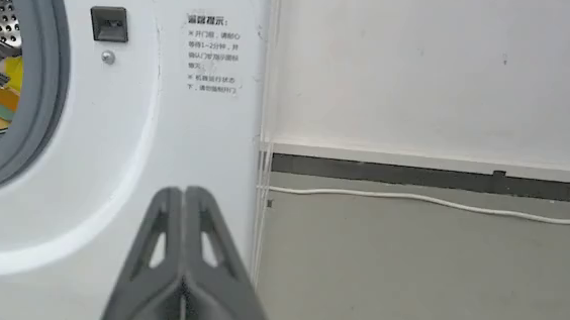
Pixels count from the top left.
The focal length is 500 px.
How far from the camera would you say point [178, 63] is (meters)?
Approximately 0.284 m.

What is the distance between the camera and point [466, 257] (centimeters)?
Maybe 83.8 cm.

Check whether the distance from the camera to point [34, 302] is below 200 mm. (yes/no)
no

